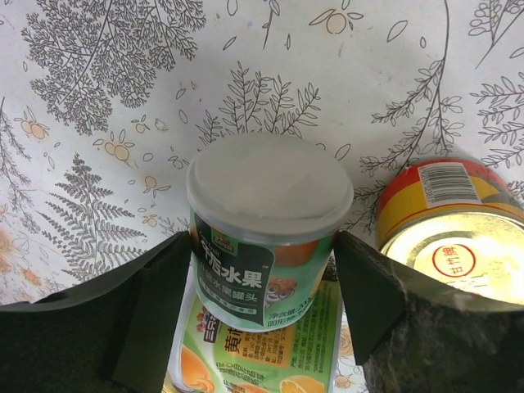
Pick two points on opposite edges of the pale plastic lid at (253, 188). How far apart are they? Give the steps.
True size ~ 6.5 cm
Edges: (187, 188), (352, 188)
Size in the image = 352 - 187 = 165 px
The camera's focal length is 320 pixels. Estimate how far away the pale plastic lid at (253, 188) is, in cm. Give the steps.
Distance from the camera = focal length * true size / size in the image = 320 * 6.5 / 165 = 12.6 cm
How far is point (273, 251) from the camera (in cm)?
11.3
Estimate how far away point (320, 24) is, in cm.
12.8
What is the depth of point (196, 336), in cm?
16.3
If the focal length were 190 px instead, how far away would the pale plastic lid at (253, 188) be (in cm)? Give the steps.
Distance from the camera = focal length * true size / size in the image = 190 * 6.5 / 165 = 7.5 cm
